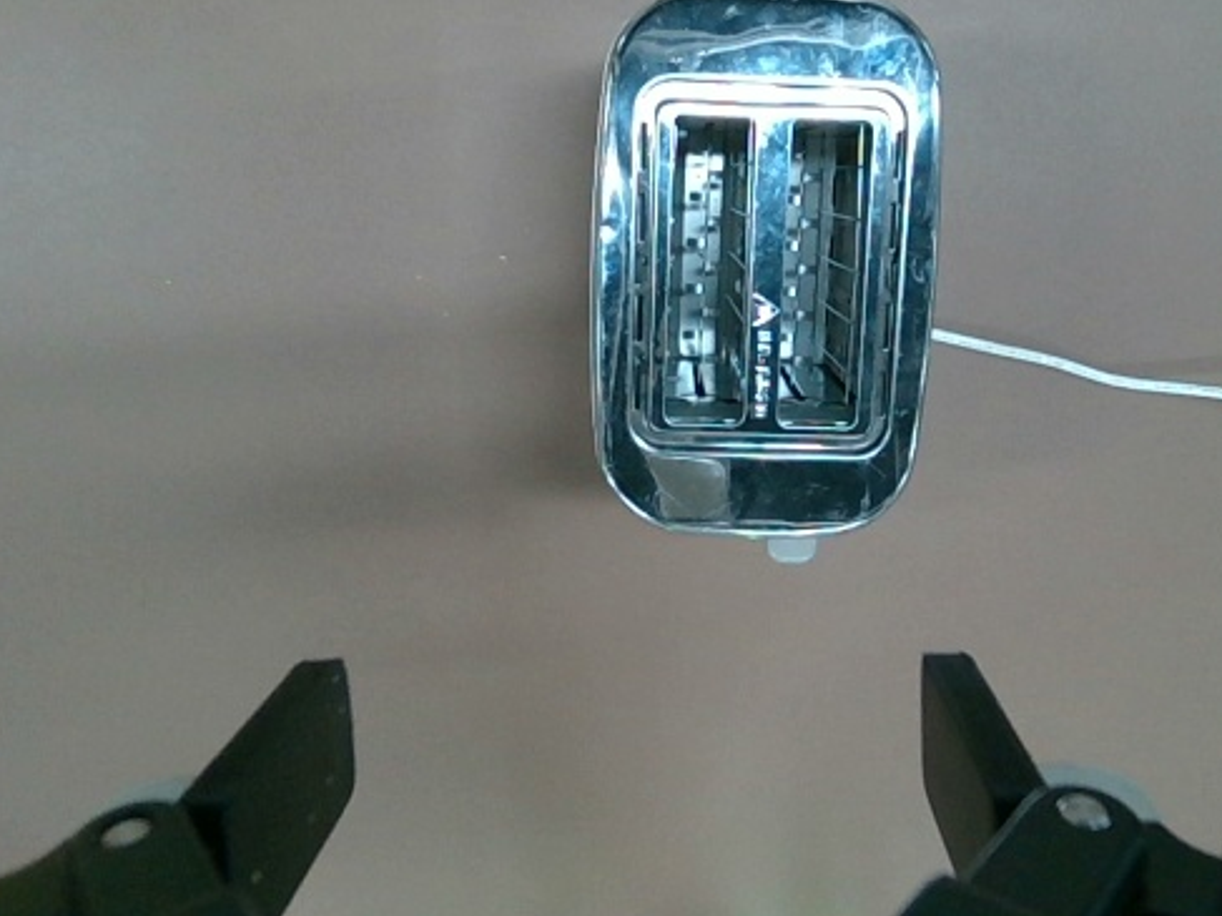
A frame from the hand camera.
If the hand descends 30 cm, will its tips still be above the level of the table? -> yep
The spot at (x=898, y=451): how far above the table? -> 18 cm
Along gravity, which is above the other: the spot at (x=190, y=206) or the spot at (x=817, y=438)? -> the spot at (x=817, y=438)
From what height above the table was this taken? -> 61 cm
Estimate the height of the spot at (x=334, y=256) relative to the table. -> 0 cm
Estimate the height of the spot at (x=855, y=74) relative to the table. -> 18 cm
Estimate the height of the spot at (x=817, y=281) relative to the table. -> 10 cm
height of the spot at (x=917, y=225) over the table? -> 18 cm
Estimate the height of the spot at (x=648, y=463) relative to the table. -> 18 cm
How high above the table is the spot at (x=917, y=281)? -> 18 cm
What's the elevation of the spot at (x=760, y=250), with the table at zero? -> 18 cm
